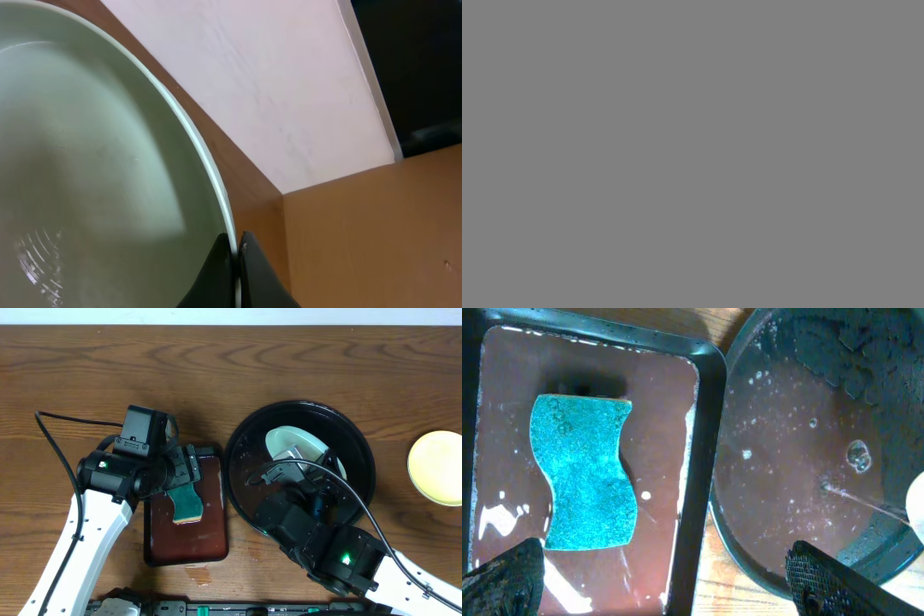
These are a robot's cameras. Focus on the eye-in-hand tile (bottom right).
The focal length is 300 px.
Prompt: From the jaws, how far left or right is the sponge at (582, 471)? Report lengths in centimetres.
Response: 6.0 centimetres left, approximately.

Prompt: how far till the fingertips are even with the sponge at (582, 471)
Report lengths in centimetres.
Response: 12.1 centimetres more.

